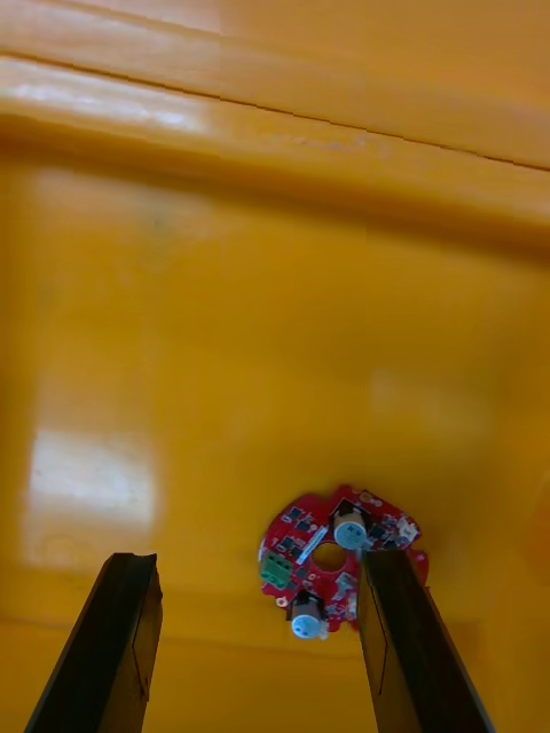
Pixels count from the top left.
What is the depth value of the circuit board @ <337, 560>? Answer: Roughly 9.9 in.
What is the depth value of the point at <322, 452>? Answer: Roughly 9.2 in.
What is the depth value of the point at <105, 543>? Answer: Roughly 9.9 in.
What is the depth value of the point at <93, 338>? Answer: Roughly 8.4 in.
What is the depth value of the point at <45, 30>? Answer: Roughly 4.7 in.
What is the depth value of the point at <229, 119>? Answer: Roughly 5.0 in.
